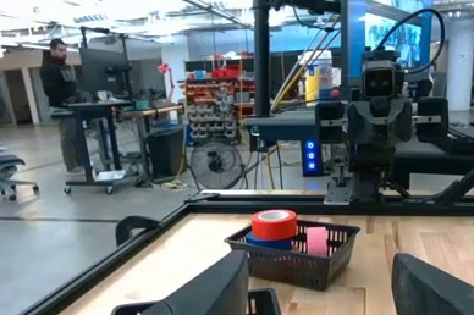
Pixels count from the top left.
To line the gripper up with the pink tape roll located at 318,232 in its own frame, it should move 1.3 inches right and 6.3 inches down.
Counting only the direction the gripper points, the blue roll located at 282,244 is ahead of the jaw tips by 14.6 inches.
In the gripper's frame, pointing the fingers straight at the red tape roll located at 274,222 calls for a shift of 1.0 inches left and 5.7 inches down.
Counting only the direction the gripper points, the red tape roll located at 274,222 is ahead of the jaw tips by 14.7 inches.
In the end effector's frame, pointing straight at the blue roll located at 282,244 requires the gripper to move down.
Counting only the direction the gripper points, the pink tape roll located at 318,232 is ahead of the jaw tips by 14.7 inches.
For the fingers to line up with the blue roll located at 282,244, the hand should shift 0.5 inches left.
